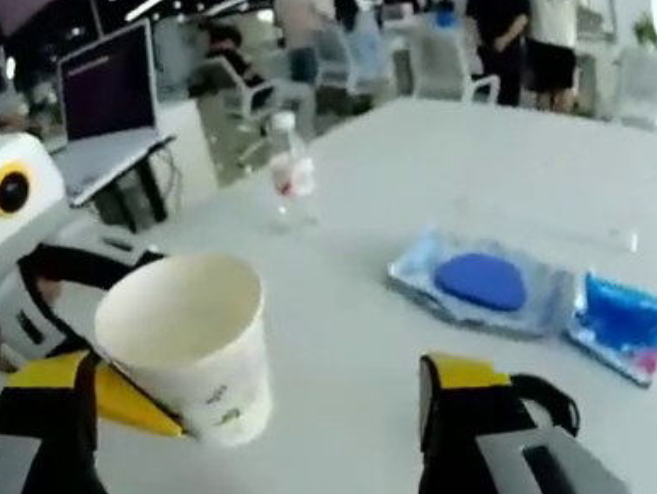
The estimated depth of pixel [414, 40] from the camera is 224 centimetres.
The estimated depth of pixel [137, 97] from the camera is 59 centimetres.
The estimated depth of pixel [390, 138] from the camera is 83 centimetres.
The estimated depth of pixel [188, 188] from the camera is 195 centimetres.
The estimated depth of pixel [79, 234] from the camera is 17 centimetres.
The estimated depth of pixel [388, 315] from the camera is 38 centimetres.
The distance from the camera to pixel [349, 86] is 264 centimetres.
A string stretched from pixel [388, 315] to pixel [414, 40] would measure 247 centimetres.
